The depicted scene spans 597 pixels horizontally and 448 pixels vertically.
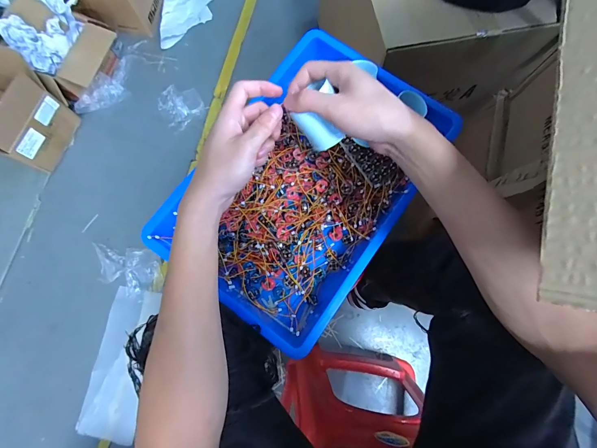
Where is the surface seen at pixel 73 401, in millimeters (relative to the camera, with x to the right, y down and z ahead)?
(-703, 554, 965)

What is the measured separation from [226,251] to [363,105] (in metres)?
0.330

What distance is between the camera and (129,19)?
3.477 feet

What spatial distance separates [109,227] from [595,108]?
1.141 m

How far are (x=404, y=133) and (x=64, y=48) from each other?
1097 mm

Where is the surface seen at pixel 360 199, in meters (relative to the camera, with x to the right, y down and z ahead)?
(0.101, -0.039, 0.502)

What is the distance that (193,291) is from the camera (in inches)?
11.33

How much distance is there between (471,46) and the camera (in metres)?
0.670

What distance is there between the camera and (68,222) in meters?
0.980

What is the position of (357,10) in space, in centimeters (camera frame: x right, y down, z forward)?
(18.4, -66.3, 95.7)

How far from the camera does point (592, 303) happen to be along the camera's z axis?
0.522 ft

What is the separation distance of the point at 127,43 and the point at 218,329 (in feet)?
4.019

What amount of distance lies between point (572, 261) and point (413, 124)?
0.154 metres

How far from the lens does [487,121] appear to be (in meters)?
0.610

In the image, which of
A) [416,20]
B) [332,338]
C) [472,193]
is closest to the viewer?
[472,193]

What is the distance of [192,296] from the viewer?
287 millimetres

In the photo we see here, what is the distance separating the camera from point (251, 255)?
19.43 inches

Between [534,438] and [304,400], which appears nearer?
[534,438]

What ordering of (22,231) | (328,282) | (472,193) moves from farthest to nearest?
1. (22,231)
2. (328,282)
3. (472,193)

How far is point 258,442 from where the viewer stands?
346 millimetres

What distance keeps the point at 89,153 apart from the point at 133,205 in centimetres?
22.3

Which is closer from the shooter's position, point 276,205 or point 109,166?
point 276,205
